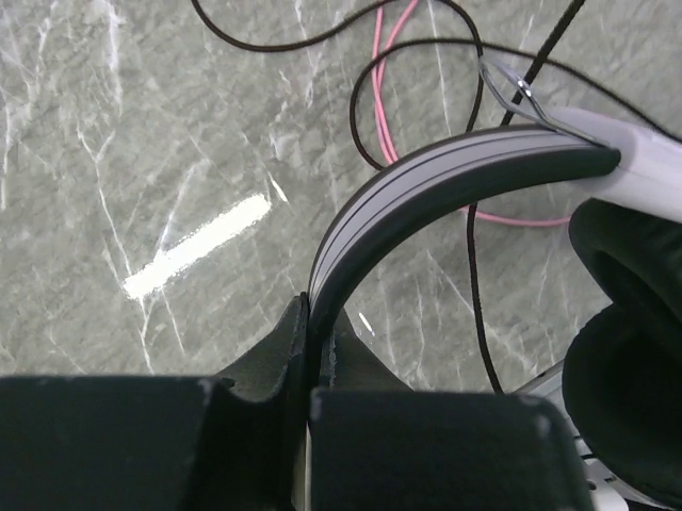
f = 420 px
What is the distance between the camera and the black ear cushion at pixel (x=628, y=363)?
Approximately 17.2 cm.
The point at (x=445, y=282) or the point at (x=323, y=447): which one is farther away from the camera?
The point at (x=445, y=282).
Going by depth from the camera, is the point at (x=209, y=231) the nearer one relative to the point at (x=628, y=306)?
Nope.
Please tell me the depth of the point at (x=306, y=340) as seen from the camera.
Approximately 10.7 cm.
Range to the point at (x=559, y=300)?
Approximately 36.3 cm.
How much distance separates the camera from the point at (x=288, y=460)?
Approximately 6.2 cm.
